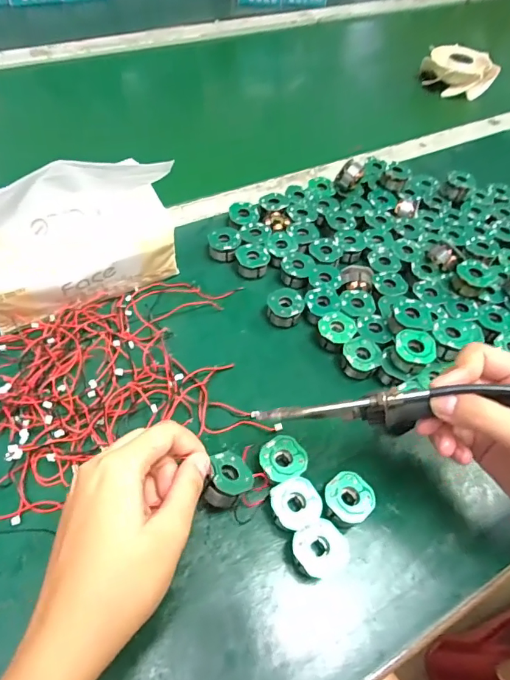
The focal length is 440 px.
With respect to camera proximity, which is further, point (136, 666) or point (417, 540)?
point (417, 540)

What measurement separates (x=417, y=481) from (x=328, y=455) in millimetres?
72

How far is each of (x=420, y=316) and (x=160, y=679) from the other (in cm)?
30.5

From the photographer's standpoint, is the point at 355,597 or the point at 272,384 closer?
the point at 355,597

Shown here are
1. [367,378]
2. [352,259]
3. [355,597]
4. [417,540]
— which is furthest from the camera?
[352,259]

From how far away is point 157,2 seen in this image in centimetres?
87.9

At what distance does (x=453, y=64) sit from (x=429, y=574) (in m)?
0.75

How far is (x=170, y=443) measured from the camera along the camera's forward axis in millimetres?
242

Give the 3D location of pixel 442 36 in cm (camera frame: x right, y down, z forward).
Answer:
(48.8, -79.0, 113.0)

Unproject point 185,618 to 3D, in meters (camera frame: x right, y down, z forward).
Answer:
(-0.041, 0.166, 0.262)

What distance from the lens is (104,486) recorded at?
21.0 cm

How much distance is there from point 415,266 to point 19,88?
2.296 feet

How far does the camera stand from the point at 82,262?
1.141 ft

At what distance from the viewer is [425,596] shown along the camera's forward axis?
0.900 feet

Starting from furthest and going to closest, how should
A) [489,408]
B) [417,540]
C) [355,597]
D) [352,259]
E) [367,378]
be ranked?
1. [352,259]
2. [367,378]
3. [417,540]
4. [355,597]
5. [489,408]

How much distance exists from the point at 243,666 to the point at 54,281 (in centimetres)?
29.1

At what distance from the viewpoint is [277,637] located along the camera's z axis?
26.1 centimetres

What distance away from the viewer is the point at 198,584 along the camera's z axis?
27.3cm

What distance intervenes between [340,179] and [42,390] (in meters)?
0.36

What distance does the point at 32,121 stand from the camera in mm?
695

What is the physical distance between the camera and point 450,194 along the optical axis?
1.611 feet

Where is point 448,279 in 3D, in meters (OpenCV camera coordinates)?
(0.183, -0.058, 0.415)
